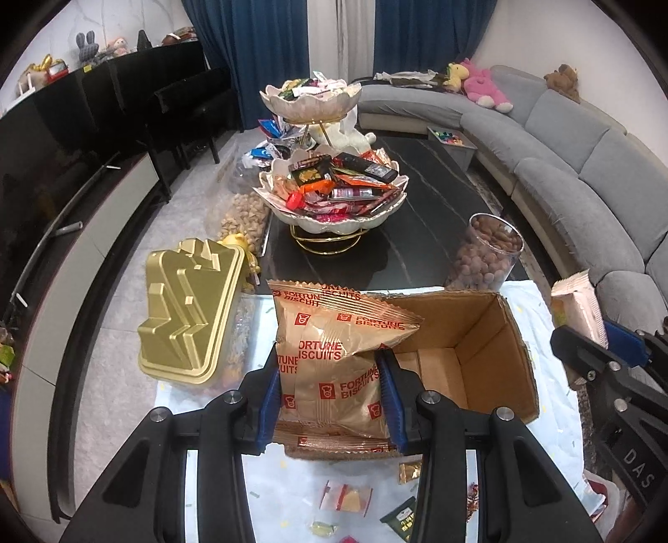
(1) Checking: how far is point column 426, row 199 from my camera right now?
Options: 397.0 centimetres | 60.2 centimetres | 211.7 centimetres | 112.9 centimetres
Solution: 60.2 centimetres
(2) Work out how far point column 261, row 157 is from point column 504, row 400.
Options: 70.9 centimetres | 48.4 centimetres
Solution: 70.9 centimetres
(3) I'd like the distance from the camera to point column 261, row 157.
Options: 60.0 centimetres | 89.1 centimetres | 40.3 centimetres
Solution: 60.0 centimetres
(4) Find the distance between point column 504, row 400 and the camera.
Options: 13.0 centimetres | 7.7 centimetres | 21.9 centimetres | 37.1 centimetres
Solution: 21.9 centimetres
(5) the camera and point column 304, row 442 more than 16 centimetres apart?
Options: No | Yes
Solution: No
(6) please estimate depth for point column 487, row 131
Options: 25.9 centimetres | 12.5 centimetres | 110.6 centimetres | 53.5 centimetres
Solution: 110.6 centimetres
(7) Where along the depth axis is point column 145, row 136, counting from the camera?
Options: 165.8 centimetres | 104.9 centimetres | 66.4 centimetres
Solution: 104.9 centimetres
